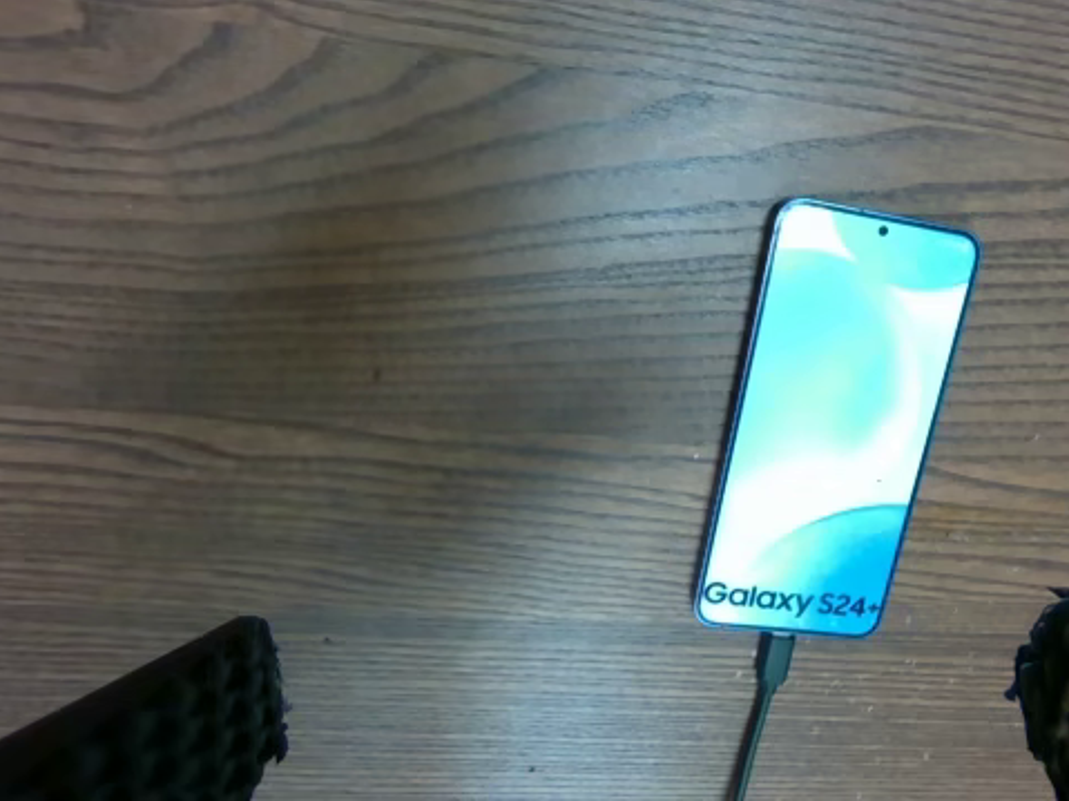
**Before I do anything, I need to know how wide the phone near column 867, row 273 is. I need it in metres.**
Roughly 0.074 m.

